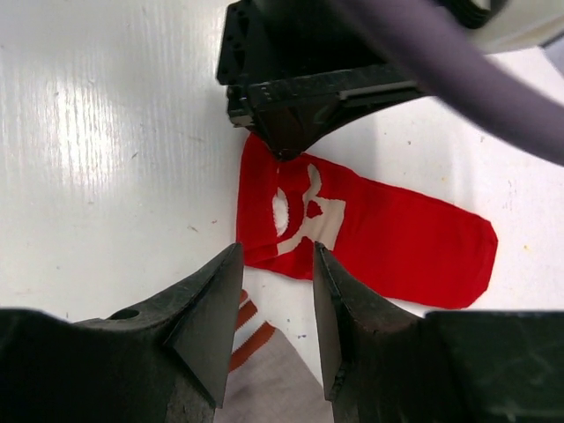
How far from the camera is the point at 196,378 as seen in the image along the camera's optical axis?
0.264 ft

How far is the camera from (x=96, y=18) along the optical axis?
21.3 cm

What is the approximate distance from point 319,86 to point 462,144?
21.4cm

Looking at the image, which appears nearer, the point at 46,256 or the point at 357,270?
the point at 46,256

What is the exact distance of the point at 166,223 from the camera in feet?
0.727

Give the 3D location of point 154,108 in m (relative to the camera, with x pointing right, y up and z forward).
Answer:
(-0.086, 0.065, 0.221)

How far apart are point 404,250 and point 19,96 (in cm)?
27.0

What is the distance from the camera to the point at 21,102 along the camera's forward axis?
0.200m

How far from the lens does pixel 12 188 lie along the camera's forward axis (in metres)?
0.198

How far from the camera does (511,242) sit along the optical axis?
307 mm

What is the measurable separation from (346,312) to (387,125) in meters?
0.223

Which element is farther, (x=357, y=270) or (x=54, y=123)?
(x=357, y=270)

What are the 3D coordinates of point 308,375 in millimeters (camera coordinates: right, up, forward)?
(14, -118, 246)

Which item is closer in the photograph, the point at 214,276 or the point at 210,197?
the point at 214,276

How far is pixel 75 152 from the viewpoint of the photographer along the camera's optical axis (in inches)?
8.18

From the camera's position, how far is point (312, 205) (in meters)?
0.235

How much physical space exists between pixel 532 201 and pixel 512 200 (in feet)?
0.081

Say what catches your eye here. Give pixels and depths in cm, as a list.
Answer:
- red sock (388, 238): 25.7 cm
